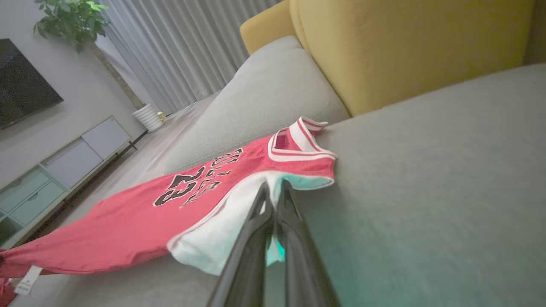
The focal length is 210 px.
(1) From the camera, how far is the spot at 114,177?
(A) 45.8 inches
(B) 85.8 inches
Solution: B
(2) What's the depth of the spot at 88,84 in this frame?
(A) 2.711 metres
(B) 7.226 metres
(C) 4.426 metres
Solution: A
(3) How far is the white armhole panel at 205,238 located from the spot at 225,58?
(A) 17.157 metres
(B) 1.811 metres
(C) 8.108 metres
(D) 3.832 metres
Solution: D
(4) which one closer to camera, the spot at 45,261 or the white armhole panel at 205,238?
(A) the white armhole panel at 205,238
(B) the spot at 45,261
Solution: A
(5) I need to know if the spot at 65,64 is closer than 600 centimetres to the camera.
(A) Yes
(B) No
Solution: A
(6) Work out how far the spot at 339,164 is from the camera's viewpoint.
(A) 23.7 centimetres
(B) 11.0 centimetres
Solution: A
